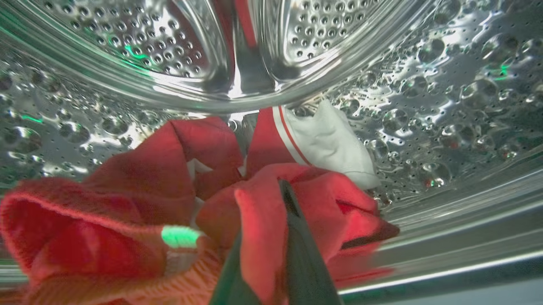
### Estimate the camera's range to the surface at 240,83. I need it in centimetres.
27.8 cm.

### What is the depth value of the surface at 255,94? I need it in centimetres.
28.9 cm.

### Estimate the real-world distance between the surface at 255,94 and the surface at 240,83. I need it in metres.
0.025 m.

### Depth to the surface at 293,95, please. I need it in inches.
11.1 in.

